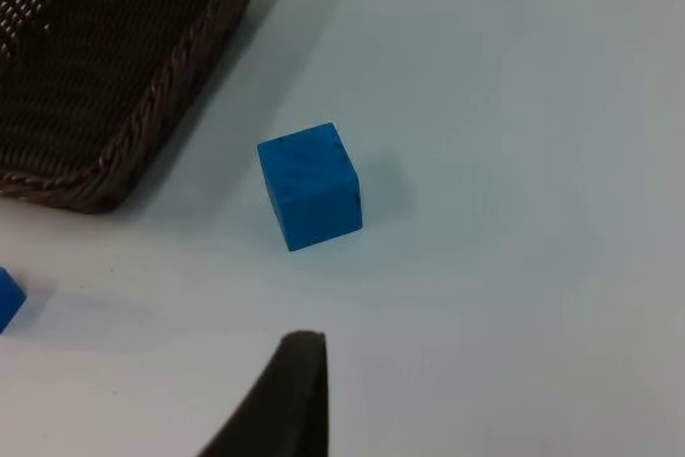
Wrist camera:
Q1. What's the range from the camera to the large blue block at 310,187? (in centimeters)
A1. approx. 44.0cm

Q2. Not the length, the width: how wide is the large blue block at 310,187? (in centimeters)
A2. approx. 5.2cm

